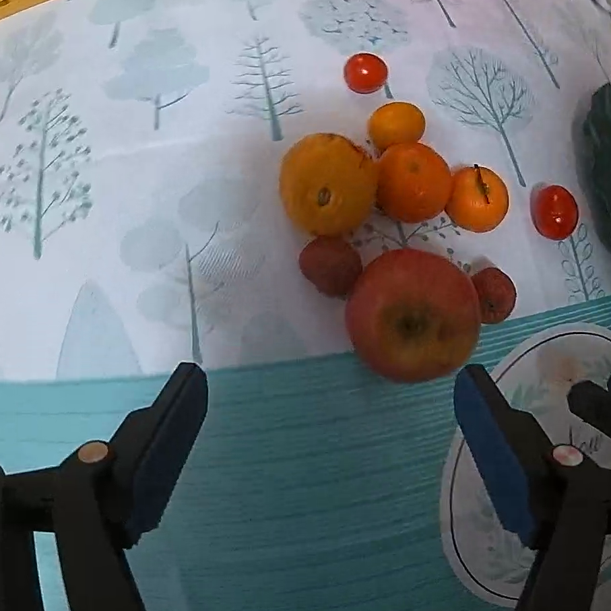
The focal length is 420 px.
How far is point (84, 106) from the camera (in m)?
0.241
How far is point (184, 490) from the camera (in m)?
0.191
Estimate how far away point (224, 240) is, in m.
0.229
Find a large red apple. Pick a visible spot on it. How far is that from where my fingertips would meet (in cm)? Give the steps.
Where the fingertips would meet: pixel (325, 372), depth ≈ 13.1 cm
Large red apple: pixel (412, 307), depth ≈ 17.6 cm
Ahead = object depth − fingertip depth = 17.6 − 13.1 = 4.5 cm
Right of the fingertips ≈ 3.8 cm
Down from the fingertips ≈ -1.6 cm
Straight-line distance = √(ahead² + right² + down²) = √(4.5² + 3.8² + (-1.6)²) = 6.1 cm
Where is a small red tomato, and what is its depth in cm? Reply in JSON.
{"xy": [363, 70], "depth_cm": 24.8}
